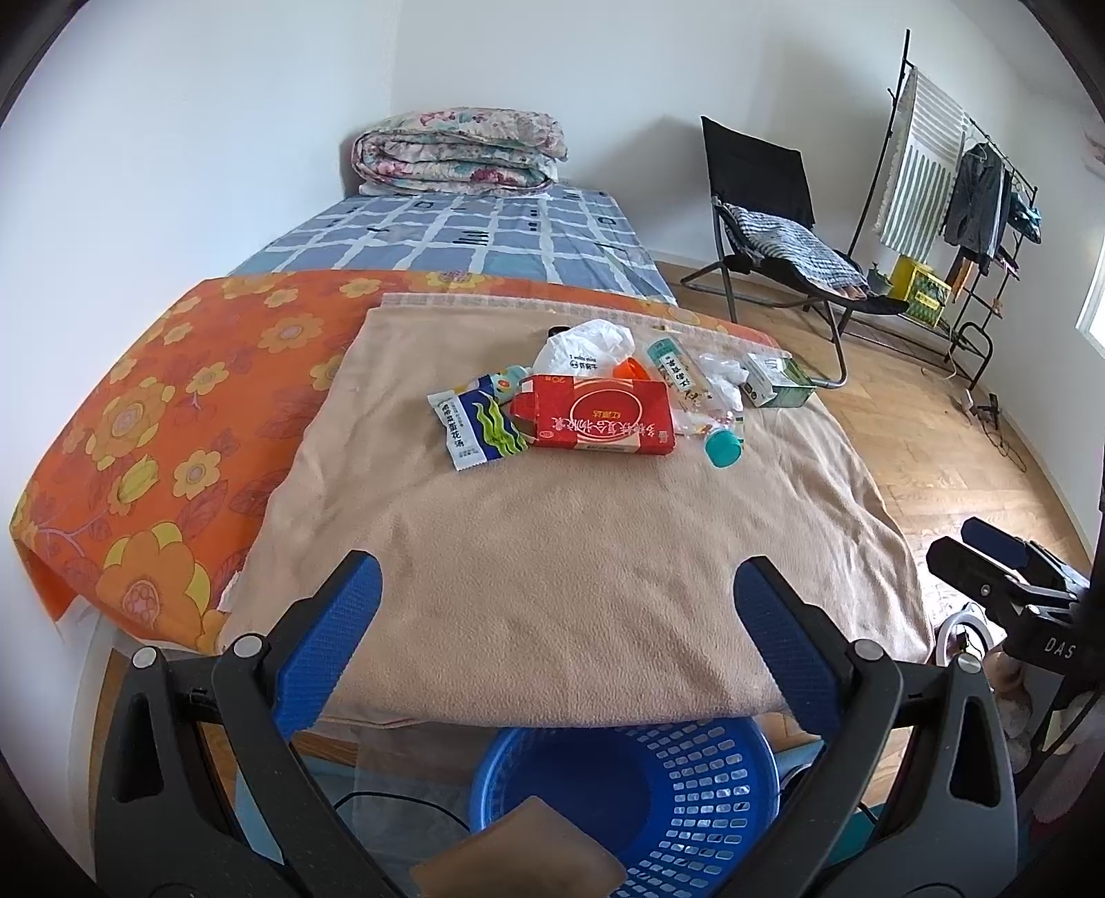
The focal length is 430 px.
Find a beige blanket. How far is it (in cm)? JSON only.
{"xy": [554, 587], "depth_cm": 29.8}
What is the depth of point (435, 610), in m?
0.272
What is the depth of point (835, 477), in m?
0.447
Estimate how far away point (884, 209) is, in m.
1.278
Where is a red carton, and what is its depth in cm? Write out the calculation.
Location: (565, 413)
Edge pixels: (509, 409), (671, 418)
Span in pixels = √((671 − 509)² + (418 − 409)²) = 162 px
True span ≈ 15.8 cm
Distance = focal length × true span ÷ span in pixels = 430 × 15.8 ÷ 162 = 41.9 cm
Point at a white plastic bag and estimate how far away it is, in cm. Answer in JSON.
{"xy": [592, 347], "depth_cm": 48.3}
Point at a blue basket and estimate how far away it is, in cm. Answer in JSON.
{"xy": [665, 793], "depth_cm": 36.9}
